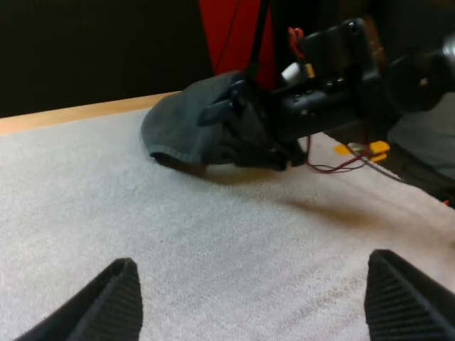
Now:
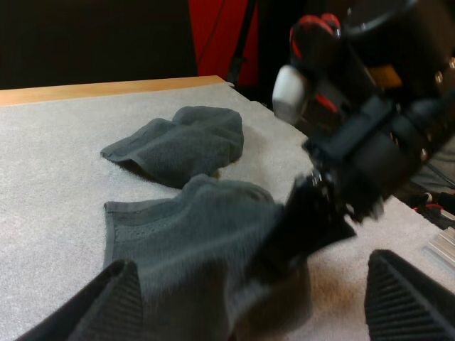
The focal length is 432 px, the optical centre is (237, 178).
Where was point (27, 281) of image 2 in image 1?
[62, 299]
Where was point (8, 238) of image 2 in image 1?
[42, 258]
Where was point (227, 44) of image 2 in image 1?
[242, 49]
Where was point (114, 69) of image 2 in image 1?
[133, 84]
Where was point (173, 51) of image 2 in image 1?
[190, 61]
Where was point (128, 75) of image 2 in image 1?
[147, 89]
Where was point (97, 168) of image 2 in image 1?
[123, 184]
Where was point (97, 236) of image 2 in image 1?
[127, 251]
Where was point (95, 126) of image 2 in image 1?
[119, 142]
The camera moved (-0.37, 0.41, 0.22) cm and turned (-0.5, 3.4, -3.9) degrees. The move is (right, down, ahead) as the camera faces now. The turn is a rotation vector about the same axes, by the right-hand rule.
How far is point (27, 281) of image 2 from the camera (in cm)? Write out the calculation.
Same point in image 1: (62, 299)
Lens distortion: small
Corrected for the turn = (62, 299) rotated by (0.5, -3.4, 3.9) degrees = (24, 285)
Parallax in y = 285 - 281 = 4 px, too small to triangulate
Depth ~ 41.8 cm
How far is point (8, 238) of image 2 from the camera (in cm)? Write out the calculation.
Same point in image 1: (42, 258)
Lens distortion: small
Corrected for the turn = (42, 258) rotated by (0.5, -3.4, 3.9) degrees = (6, 242)
Parallax in y = 242 - 238 = 4 px, too small to triangulate
Depth ~ 45.6 cm
